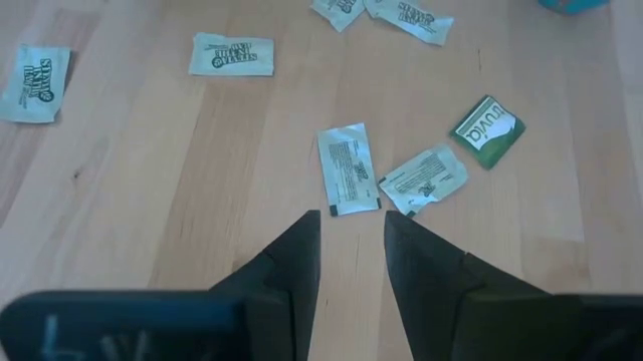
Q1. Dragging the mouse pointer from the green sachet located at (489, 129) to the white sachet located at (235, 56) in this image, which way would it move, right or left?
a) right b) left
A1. b) left

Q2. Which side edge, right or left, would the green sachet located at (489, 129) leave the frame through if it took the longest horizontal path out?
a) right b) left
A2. b) left

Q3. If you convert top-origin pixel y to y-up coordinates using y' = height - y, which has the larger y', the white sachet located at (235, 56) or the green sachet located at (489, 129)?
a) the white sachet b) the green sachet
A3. a) the white sachet

